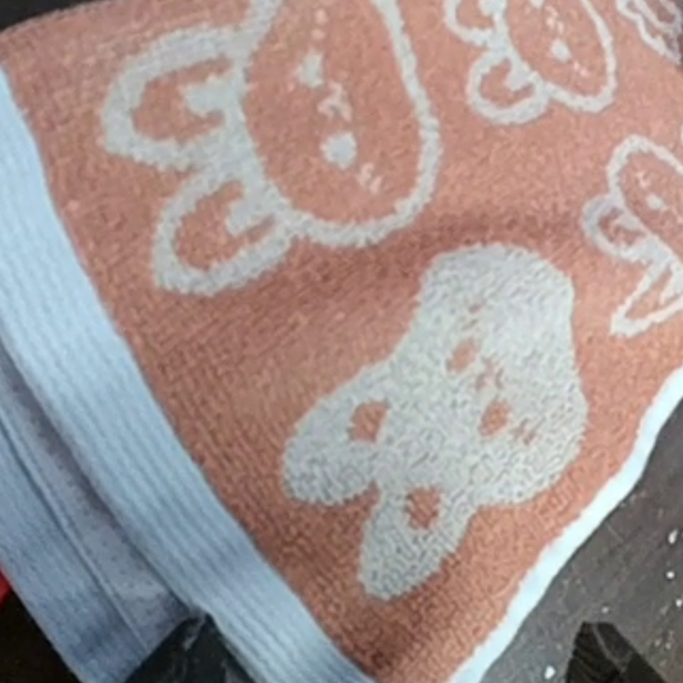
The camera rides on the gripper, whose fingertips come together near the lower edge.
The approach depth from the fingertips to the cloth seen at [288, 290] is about 3.5 centimetres.
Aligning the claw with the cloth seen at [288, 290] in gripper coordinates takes 1.7 centimetres left and 4.2 centimetres up.
